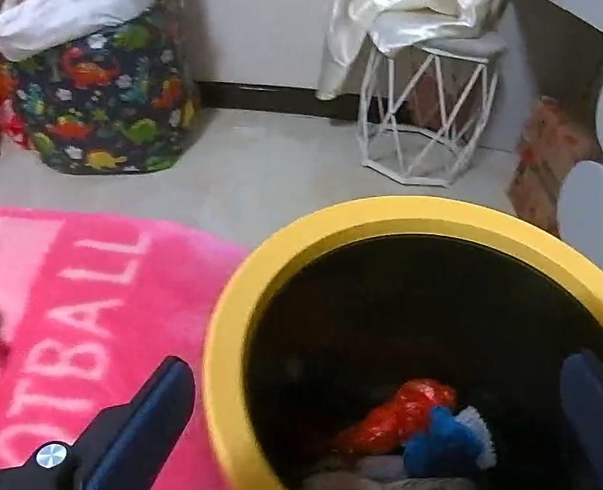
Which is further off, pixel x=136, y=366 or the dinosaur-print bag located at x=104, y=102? the dinosaur-print bag located at x=104, y=102
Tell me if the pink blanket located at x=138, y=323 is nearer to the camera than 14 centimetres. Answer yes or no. no
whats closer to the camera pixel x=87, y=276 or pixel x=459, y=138 pixel x=87, y=276
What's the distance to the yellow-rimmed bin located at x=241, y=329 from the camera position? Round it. 23 centimetres
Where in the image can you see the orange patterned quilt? I'd need a view that shows the orange patterned quilt, and this one doesn't.
